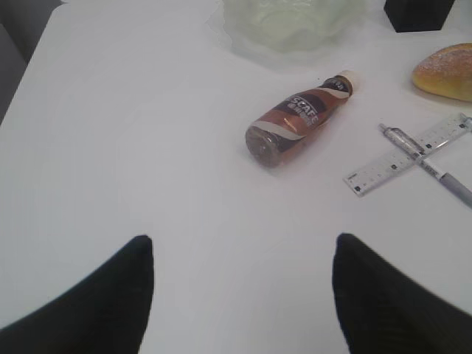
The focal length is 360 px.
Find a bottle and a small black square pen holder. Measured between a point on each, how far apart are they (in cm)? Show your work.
Bottle: at (285, 129), depth ≈ 38.4 cm
Small black square pen holder: at (408, 15), depth ≈ 55.1 cm
Difference across the image ≈ 27.9 cm
Depth difference = 55.1 - 38.4 = 16.7 cm
Distance = √(difference across the image² + depth difference²) = √(27.9² + 16.7²) = 32.5 cm
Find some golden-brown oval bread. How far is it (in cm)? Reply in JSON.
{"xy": [443, 74], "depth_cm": 44.8}
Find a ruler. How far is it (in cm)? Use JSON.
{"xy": [369, 177], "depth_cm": 41.1}
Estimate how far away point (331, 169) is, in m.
0.420
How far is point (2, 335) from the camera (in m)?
0.068
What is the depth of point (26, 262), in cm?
36.5
